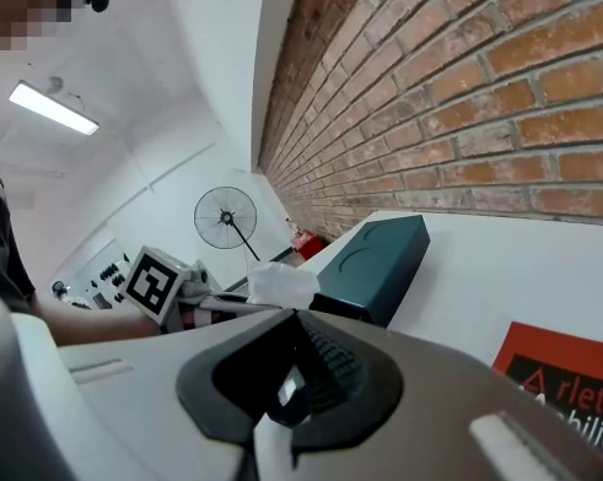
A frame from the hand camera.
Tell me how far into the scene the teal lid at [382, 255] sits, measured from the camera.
Roughly 315 mm.
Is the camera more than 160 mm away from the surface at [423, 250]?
Yes.
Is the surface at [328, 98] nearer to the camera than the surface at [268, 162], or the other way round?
The surface at [328, 98].
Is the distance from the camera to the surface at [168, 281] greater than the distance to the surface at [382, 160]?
No.
